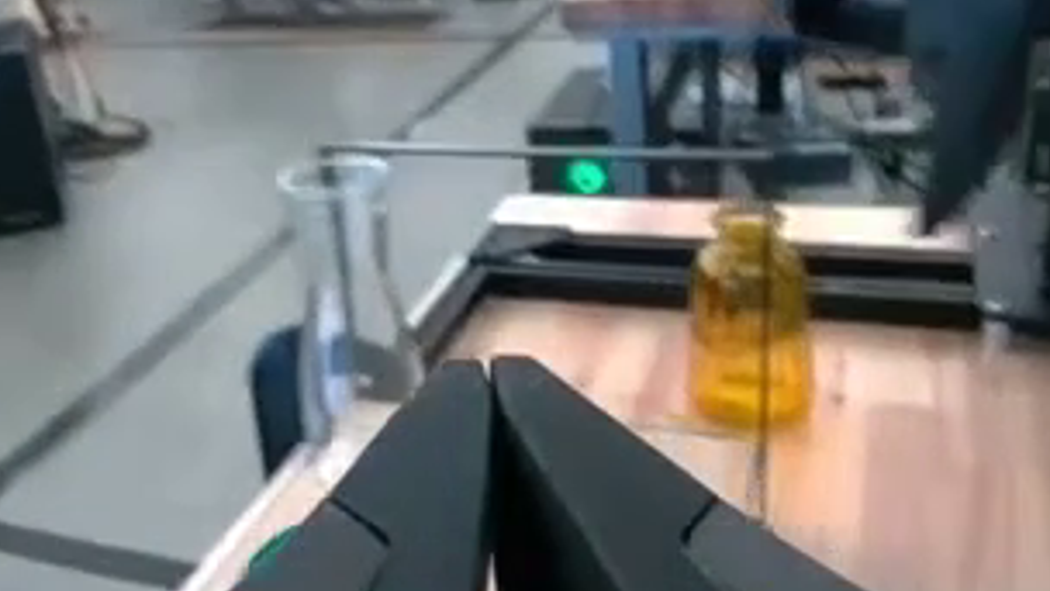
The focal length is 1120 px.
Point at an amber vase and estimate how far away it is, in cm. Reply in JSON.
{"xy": [744, 319], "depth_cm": 57.4}
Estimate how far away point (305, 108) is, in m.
4.331
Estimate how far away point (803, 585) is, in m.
0.063
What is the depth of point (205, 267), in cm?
304.6
